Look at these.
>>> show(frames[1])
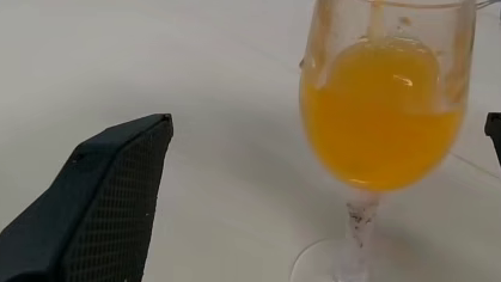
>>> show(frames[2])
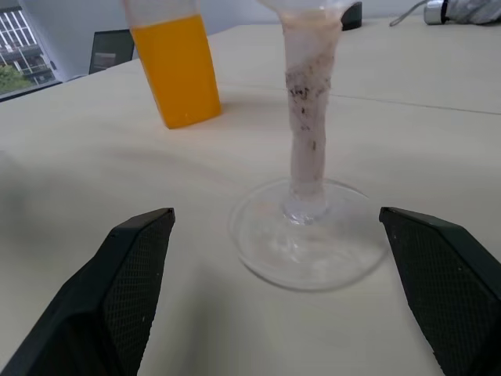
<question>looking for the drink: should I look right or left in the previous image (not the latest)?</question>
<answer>right</answer>
